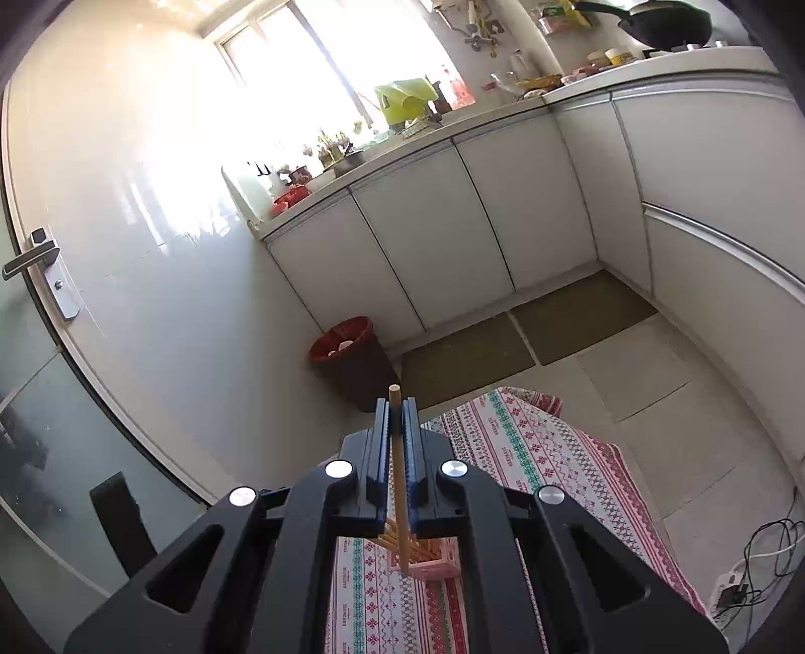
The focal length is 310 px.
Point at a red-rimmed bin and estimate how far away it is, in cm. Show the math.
Location: (361, 373)
Edge pixels: (334, 386), (379, 341)
Apparent span = sqrt((379 - 334)^2 + (386 - 341)^2) = 64 px
Actual span: about 23.4 cm
Depth = focal length * actual span / apparent span = 310 * 23.4 / 64 = 113.3 cm
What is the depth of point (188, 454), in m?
0.420
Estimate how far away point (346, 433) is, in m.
1.120
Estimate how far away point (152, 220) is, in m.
0.595
